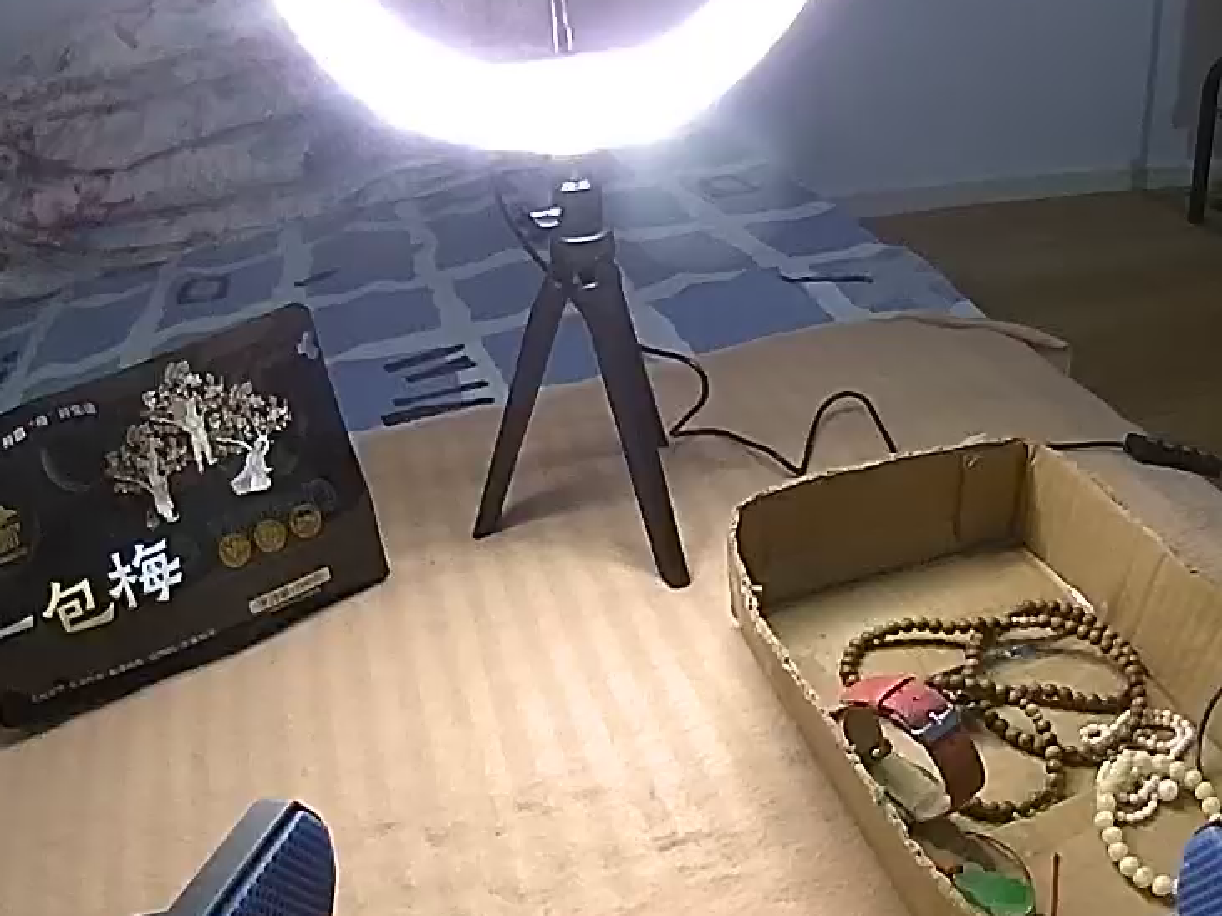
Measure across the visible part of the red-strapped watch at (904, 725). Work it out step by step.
Actual span ≈ 5.9 cm
Opposite edges: (842, 695), (982, 763)
Span in the image = sqrt((982 - 842)^2 + (763 - 695)^2) = 156 px
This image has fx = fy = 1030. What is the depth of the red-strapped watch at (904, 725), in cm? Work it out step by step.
Distance = focal length * actual span / span in the image = 1030 * 5.9 / 156 = 39.0 cm
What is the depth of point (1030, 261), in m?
1.796
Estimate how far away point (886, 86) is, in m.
1.861
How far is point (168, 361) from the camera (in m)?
0.434
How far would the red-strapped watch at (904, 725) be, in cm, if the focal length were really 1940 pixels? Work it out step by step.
Distance = focal length * actual span / span in the image = 1940 * 5.9 / 156 = 73.4 cm
